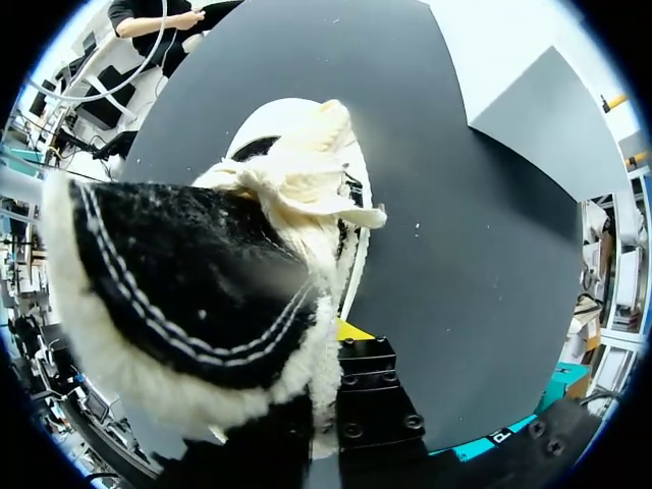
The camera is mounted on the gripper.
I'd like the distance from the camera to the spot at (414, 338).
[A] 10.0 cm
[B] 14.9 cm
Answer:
B
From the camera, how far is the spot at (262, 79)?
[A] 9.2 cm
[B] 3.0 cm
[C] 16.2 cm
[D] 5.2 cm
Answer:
C
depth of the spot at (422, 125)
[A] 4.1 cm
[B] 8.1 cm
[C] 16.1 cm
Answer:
C
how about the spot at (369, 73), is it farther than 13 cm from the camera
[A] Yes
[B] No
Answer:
A
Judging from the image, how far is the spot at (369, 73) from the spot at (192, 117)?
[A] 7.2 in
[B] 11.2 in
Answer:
A
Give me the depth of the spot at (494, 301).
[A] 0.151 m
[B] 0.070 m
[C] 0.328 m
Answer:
A
